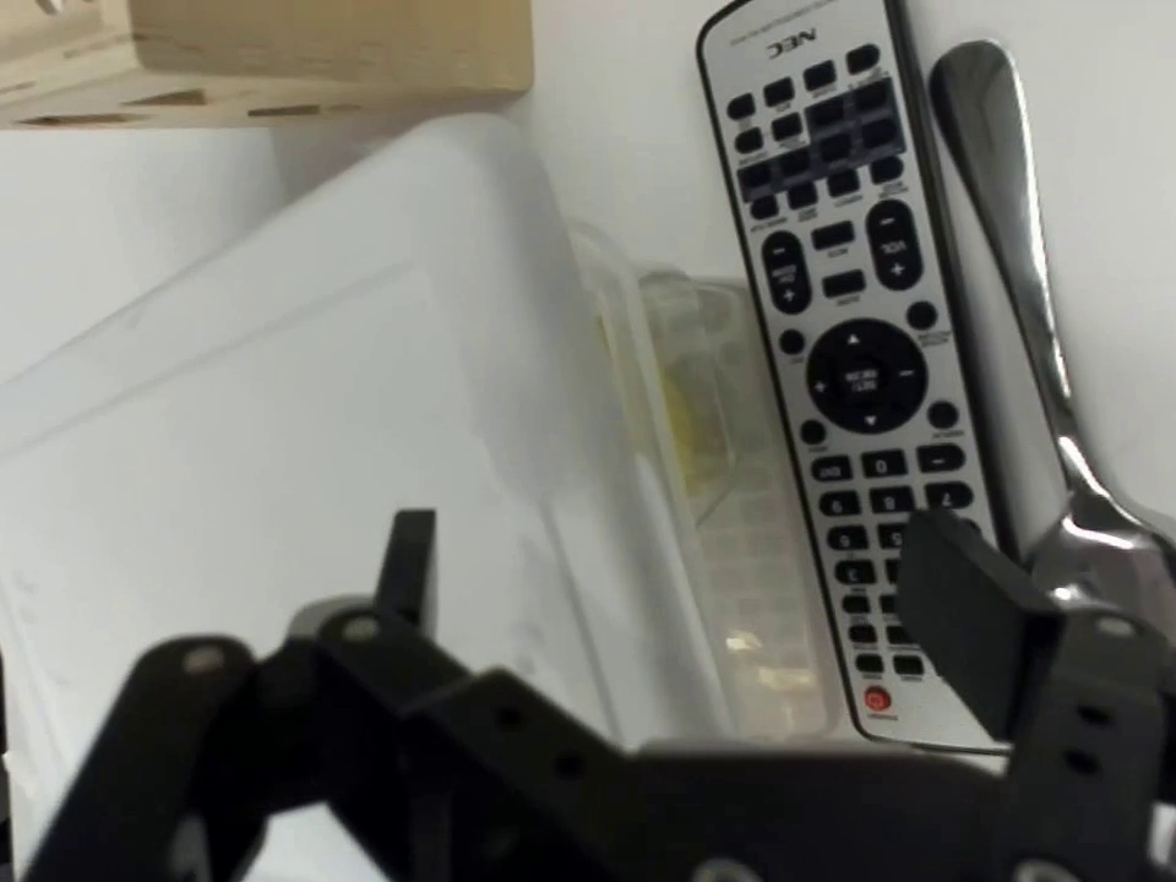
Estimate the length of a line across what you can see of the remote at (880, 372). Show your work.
Actual size ≈ 4.8 cm
Endpoints: (778, 396), (968, 353)
Apparent size = √((968 − 778)² + (396 − 353)²) = 195 px
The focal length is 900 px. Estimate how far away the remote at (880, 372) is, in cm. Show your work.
Depth = focal length × actual size / apparent size = 900 × 4.8 / 195 = 22.2 cm
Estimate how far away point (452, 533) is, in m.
0.18
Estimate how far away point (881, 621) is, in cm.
25.2
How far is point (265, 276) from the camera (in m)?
0.19
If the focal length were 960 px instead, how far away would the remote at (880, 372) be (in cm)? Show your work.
Depth = focal length × actual size / apparent size = 960 × 4.8 / 195 = 23.6 cm
